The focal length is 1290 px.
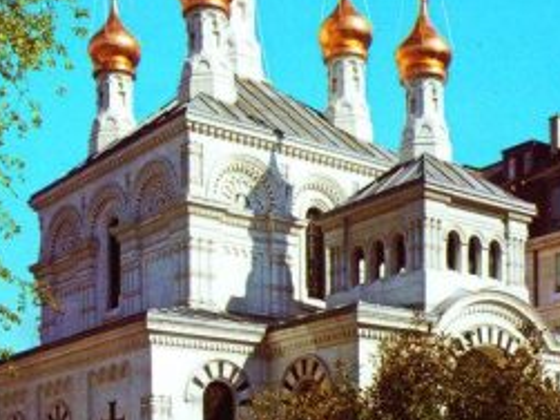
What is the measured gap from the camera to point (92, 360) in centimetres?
3215

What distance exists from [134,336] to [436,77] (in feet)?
43.5

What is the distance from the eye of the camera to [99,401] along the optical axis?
31.8 m

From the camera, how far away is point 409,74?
1506 inches

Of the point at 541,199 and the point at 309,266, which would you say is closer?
the point at 309,266

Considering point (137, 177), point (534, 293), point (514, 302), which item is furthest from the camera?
point (534, 293)

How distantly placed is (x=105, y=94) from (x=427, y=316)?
55.0 feet

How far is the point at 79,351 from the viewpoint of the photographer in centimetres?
3247

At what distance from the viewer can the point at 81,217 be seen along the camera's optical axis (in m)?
40.2

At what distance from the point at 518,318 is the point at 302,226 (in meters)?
7.71

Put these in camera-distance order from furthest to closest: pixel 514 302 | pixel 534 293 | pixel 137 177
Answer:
1. pixel 534 293
2. pixel 137 177
3. pixel 514 302

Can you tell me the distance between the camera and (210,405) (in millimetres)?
31399

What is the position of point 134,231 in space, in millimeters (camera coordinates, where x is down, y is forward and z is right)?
(609, 36824, -4139)

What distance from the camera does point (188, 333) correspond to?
100 ft

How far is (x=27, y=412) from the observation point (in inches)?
1386

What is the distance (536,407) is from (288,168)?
17.7 m

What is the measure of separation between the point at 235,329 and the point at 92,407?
14.0 ft

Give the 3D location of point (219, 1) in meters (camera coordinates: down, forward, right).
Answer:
(-6.07, 37.82, -1.75)

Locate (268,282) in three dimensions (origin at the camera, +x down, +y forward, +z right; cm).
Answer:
(202, 3580, -31)

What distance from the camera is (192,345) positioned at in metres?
30.7

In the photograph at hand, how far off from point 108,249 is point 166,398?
10002 millimetres

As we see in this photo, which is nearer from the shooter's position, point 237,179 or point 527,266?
point 237,179

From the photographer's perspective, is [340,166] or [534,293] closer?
[340,166]
